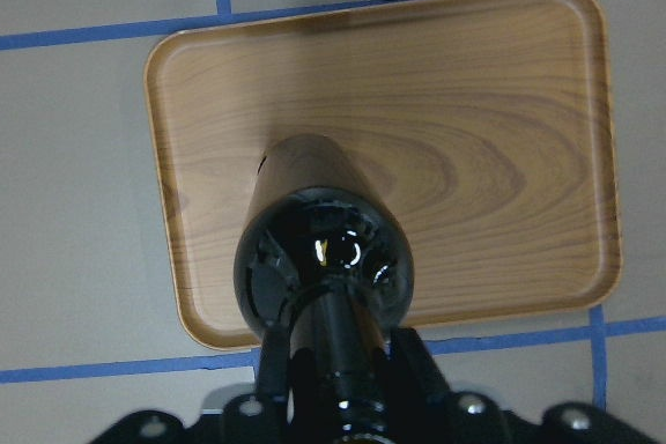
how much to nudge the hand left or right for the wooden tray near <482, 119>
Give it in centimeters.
11.3 cm to the right
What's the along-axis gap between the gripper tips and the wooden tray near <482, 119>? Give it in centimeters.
21.4 cm
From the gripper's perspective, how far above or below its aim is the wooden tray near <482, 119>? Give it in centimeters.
6.9 cm up
